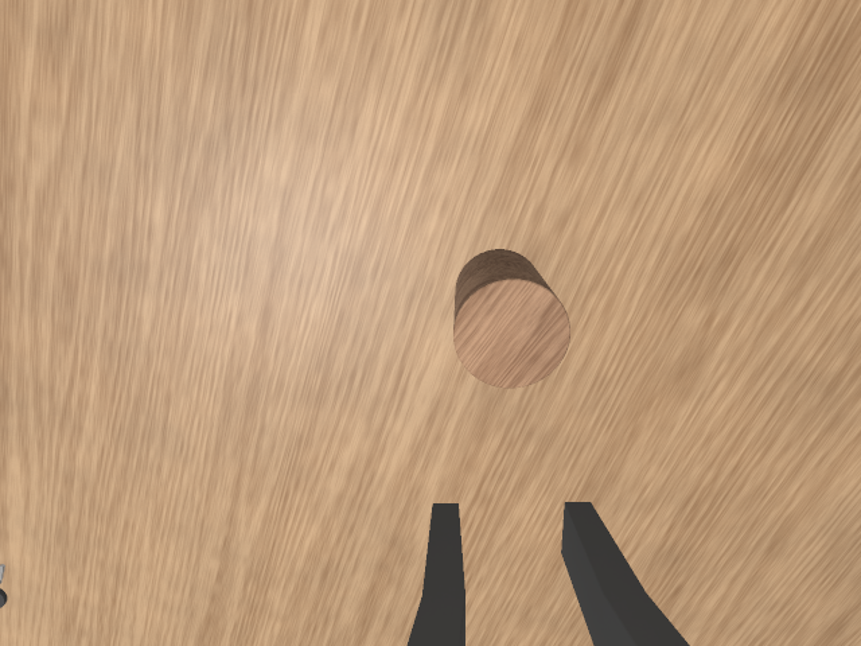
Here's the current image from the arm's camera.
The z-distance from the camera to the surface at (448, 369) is 0.285 m.
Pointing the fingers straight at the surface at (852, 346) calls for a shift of 0.221 m to the right and 0.004 m up.
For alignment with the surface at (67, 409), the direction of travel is left.
